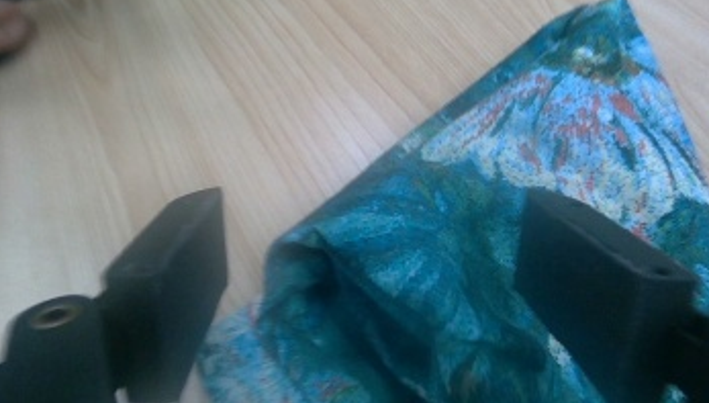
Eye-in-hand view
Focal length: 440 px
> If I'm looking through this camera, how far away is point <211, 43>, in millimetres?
239 mm
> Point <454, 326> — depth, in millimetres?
126 mm
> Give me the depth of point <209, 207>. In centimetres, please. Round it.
9 cm
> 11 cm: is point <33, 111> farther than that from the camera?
yes
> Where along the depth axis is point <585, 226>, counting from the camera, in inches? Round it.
3 in
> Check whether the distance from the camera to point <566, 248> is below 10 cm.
yes
